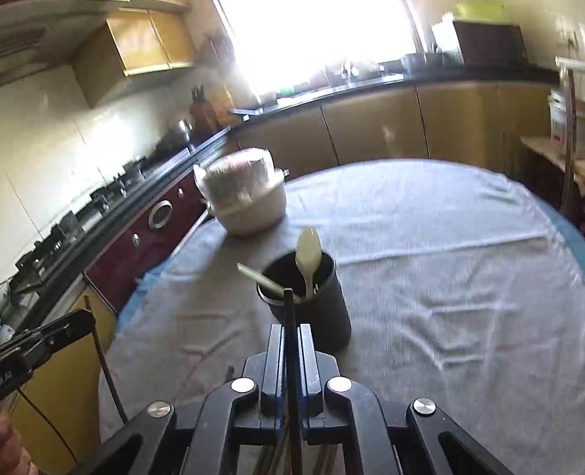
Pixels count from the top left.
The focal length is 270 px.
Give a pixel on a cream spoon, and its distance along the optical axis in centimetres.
(308,258), 28.4 cm
